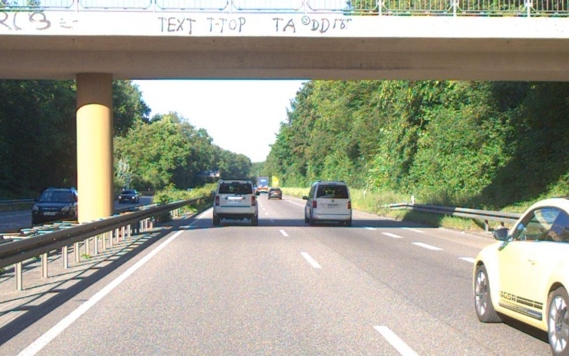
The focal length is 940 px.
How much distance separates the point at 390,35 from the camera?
26344mm

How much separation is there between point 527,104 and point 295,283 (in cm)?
2330

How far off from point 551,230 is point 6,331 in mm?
5803

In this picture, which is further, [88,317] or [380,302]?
[380,302]

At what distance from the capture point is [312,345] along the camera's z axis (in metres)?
9.13

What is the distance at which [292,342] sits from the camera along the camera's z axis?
931cm

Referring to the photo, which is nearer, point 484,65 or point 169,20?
point 169,20

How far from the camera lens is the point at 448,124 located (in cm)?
5324

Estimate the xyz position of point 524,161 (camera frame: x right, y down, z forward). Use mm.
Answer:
(10082, -673, 39985)

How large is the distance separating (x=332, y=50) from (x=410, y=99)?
3288cm

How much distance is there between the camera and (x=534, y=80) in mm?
35651

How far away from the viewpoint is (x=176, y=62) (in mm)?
27575

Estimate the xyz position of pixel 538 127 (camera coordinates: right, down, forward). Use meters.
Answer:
(10.41, -1.96, 38.94)

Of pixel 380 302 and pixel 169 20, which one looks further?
pixel 169 20

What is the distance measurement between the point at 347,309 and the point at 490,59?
18058 mm

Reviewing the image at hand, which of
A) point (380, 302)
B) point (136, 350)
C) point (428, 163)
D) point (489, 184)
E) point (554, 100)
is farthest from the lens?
point (428, 163)

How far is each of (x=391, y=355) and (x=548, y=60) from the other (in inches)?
851

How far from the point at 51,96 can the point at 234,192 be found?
140 ft

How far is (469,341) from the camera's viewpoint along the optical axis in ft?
31.5

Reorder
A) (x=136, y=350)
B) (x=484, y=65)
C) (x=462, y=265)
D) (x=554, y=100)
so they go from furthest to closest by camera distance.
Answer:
1. (x=554, y=100)
2. (x=484, y=65)
3. (x=462, y=265)
4. (x=136, y=350)

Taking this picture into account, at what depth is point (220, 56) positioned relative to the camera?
90.9 feet

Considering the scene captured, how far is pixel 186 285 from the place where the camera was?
47.7 feet

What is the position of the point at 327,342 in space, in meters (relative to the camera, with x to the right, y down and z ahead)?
(0.43, 1.57, 9.41)
